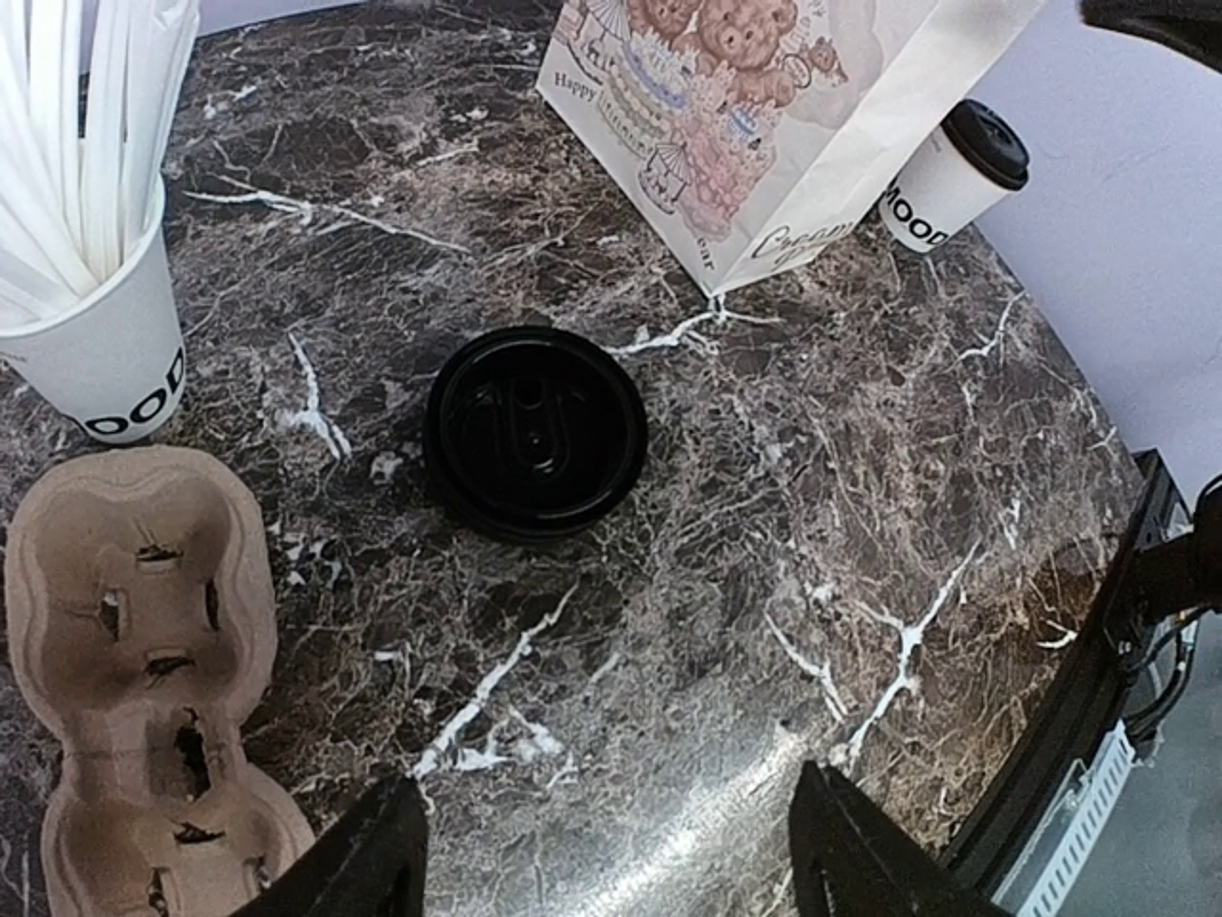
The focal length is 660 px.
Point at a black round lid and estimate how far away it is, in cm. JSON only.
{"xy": [537, 434], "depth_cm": 27.3}
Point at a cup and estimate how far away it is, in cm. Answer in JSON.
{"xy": [969, 167], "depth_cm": 39.5}
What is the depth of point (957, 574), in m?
0.361
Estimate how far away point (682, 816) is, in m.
0.256
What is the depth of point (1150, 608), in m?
0.401
